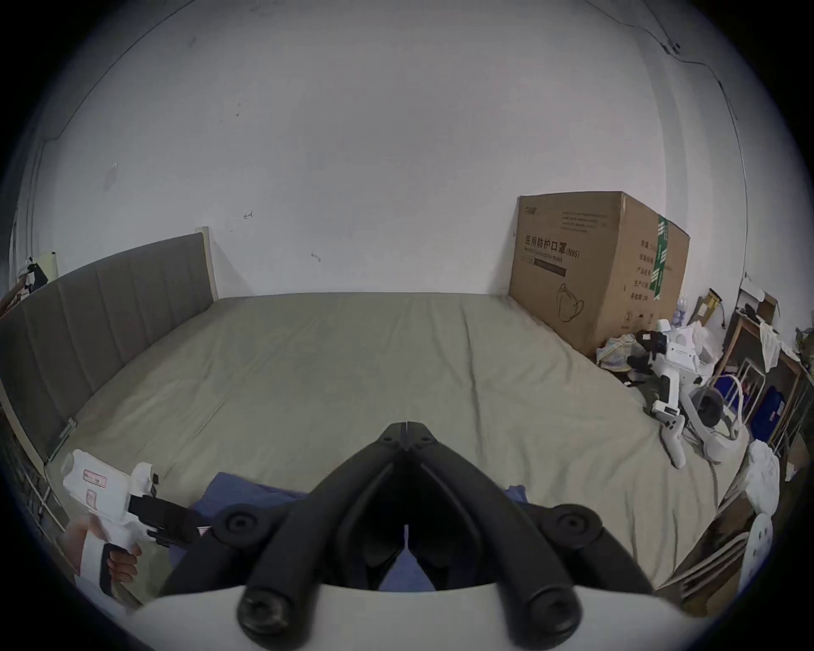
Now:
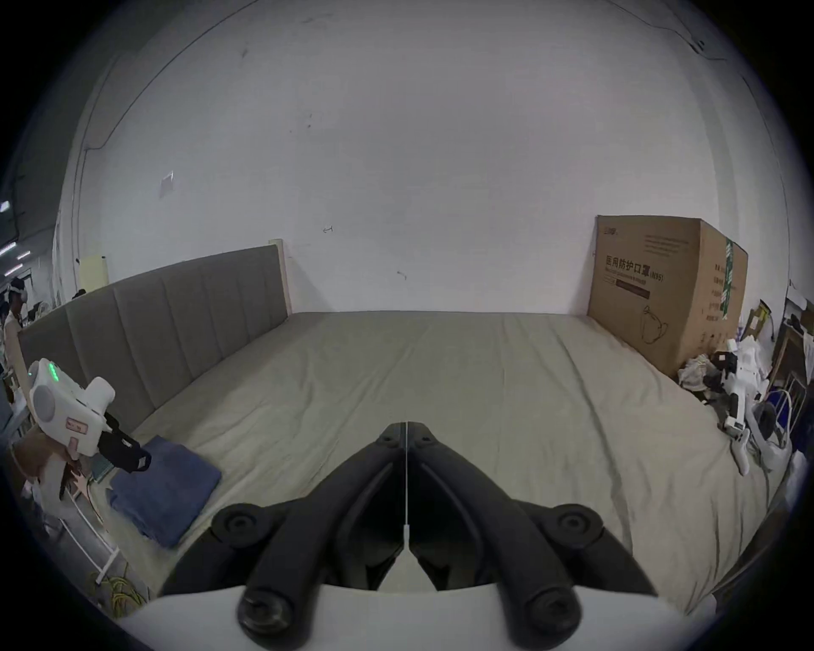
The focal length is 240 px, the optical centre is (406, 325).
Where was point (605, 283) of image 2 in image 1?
[524, 262]
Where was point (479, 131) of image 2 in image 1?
[397, 114]
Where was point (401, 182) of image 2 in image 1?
[316, 167]
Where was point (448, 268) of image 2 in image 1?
[359, 249]
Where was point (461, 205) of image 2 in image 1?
[373, 187]
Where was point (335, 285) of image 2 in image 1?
[255, 269]
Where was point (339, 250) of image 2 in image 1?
[258, 235]
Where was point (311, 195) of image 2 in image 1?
[234, 182]
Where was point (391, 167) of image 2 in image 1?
[308, 153]
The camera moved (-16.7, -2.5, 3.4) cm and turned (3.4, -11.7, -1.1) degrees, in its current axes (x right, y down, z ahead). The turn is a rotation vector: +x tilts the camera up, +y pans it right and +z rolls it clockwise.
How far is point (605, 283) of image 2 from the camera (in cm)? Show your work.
In image 1: (524, 262)
Lens distortion: too large to triangulate
Depth ≈ 82.4 cm
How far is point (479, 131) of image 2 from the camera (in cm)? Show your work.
In image 1: (397, 114)
Lens distortion: too large to triangulate
Depth ≈ 75.7 cm
